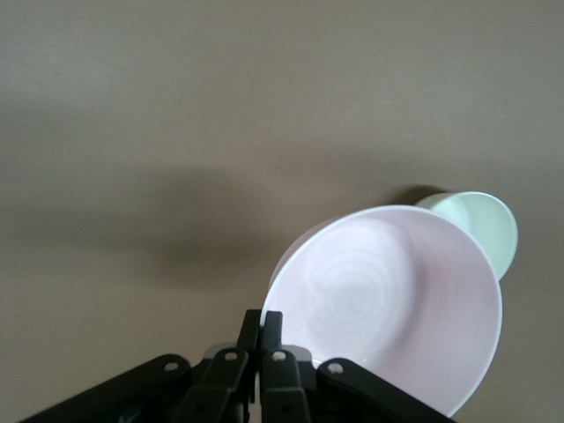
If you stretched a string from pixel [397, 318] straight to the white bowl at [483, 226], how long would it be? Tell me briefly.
About 0.225m.
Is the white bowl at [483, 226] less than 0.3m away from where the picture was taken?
no
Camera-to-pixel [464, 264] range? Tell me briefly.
Close to 0.164m.
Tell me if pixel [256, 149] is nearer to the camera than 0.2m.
no
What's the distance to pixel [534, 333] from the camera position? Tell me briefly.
0.433m.
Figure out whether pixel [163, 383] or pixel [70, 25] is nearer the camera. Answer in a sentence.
The nearer one is pixel [163, 383].
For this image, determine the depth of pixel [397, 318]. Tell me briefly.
About 0.192m from the camera.
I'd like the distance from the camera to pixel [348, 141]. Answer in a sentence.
It's roughly 0.328m from the lens.
